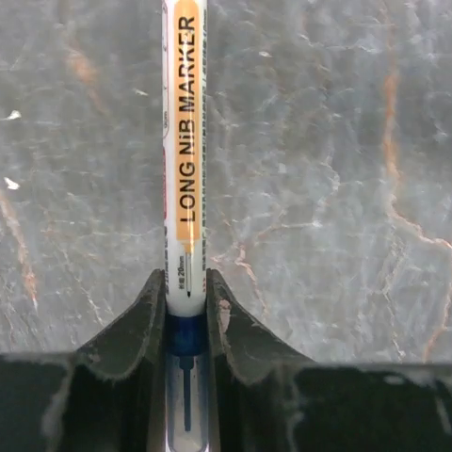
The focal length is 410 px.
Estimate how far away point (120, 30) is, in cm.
22.7
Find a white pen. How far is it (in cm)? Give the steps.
Pixel: (188, 134)
Edges: (165, 226), (205, 225)
Size in pixels = √((205 − 165)² + (226 − 225)²) = 40 px
Real size ≈ 1.0 cm
Depth = focal length × real size / size in pixels = 410 × 1.0 / 40 = 10.2 cm
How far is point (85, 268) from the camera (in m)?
0.290
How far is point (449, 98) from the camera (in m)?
0.208
